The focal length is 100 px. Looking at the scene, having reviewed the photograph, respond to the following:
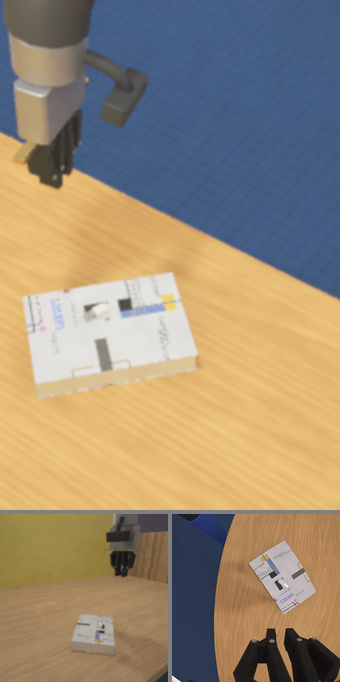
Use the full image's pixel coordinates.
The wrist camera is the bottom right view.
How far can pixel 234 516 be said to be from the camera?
0.25 metres

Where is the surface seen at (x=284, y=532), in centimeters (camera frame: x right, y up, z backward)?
(8.7, 21.0, -25.1)

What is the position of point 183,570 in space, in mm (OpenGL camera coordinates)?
(-967, 366, -1007)

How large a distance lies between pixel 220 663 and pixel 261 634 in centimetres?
29.9

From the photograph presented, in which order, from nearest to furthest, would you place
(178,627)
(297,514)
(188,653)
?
(297,514)
(178,627)
(188,653)

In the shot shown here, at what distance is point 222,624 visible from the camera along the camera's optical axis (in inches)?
13.29

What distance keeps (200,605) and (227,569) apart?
1.01 m

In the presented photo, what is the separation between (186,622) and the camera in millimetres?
1174

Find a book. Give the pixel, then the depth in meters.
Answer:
(286, 571), 0.250 meters

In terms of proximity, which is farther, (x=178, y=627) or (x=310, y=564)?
(x=178, y=627)

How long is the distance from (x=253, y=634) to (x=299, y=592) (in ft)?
0.71

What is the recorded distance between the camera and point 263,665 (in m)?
0.37

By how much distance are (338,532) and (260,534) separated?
12.55 inches

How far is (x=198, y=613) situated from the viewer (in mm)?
1109

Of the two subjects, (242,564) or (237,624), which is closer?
(242,564)

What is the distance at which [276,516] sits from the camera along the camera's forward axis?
0.785 ft

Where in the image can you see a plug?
(282, 583)

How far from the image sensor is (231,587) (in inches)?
12.01

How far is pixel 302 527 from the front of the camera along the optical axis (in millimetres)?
237
